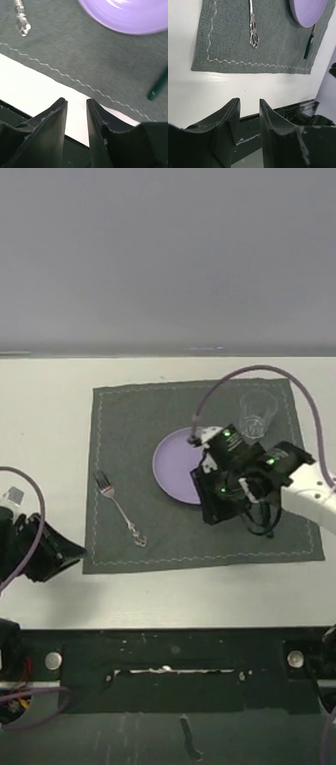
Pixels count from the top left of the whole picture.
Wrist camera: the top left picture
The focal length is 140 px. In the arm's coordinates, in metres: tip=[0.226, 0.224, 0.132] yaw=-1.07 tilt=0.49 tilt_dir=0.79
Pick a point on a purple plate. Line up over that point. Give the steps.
Purple plate: at (136, 13)
Where the gripper would land: (86, 68)
Error right in the image ≈ 0.072 m
Error up in the image ≈ 0.092 m
Image right, in the arm's axes = (cos(yaw), sin(yaw)) = (cos(-1.07), sin(-1.07)) = (0.480, -0.877)
Image up, in the arm's axes = (-sin(yaw), cos(yaw)) = (0.877, 0.480)
Move = error right × image right + error up × image up = 0.072 × (0.480, -0.877) + 0.092 × (0.877, 0.480) = (0.115, -0.019) m
Target = tip + move = (0.226, 0.224) + (0.115, -0.019) = (0.341, 0.205) m
Distance to move = √(0.115² + (-0.019)²) = 0.117 m
Lined up to begin with (within 0.02 m)? 0.117 ≥ 0.02, so no
